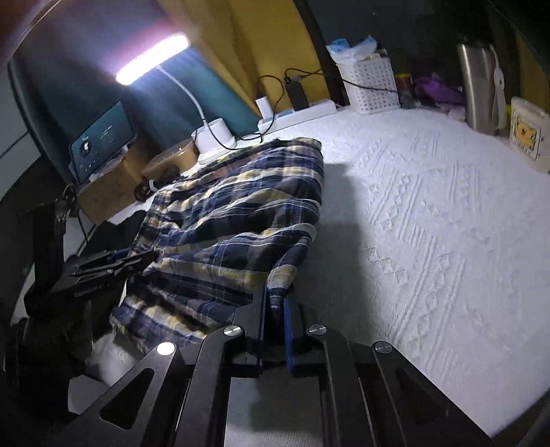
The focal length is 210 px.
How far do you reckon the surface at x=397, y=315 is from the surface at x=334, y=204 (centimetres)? 13.2
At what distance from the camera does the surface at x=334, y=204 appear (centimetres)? 21.6
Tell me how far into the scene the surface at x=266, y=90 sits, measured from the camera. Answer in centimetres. 43.1
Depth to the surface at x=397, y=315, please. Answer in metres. 0.121
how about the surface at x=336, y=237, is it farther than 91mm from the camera yes
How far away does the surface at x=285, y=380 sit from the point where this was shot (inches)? 4.7
